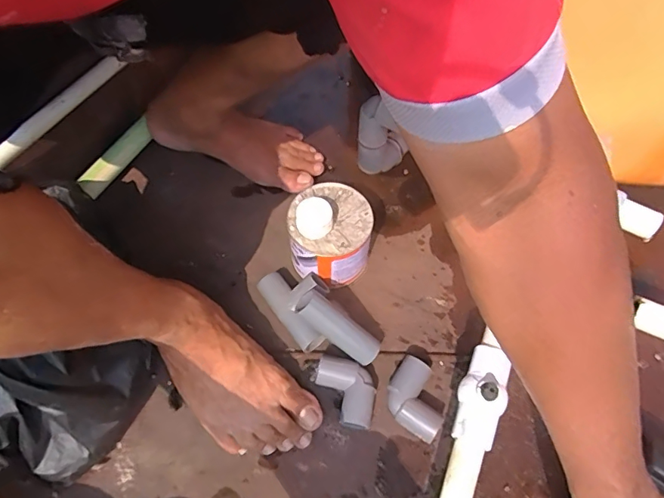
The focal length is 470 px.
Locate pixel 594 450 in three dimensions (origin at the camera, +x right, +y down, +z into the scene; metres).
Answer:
(0.165, 0.127, 0.301)

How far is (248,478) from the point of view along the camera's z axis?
502 millimetres

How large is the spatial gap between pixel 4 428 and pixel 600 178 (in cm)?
54.1

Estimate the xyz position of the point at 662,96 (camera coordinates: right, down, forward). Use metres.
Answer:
(0.377, -0.174, 0.533)

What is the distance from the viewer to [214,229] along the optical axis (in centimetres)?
64.0

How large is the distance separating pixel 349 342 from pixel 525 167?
331 mm

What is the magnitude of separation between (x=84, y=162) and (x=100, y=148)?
1.21 inches

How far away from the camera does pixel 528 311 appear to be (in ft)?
0.91

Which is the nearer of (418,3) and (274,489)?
(418,3)

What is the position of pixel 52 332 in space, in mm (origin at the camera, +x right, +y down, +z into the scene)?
(-180, 54, 305)

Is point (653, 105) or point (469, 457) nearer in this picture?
point (469, 457)

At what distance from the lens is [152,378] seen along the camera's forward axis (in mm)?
544

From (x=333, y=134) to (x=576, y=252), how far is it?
0.53m

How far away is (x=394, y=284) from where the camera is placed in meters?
0.60

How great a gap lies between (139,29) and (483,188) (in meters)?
0.31

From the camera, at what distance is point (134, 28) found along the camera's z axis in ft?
1.25

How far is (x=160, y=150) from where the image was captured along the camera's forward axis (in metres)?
0.69

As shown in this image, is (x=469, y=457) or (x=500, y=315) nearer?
(x=500, y=315)

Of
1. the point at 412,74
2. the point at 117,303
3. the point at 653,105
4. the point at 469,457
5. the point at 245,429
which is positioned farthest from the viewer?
the point at 653,105

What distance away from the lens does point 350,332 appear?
1.699ft

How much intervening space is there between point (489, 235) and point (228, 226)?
1.443 feet

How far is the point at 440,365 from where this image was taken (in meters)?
0.56

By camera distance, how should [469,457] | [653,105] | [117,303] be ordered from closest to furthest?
[117,303], [469,457], [653,105]
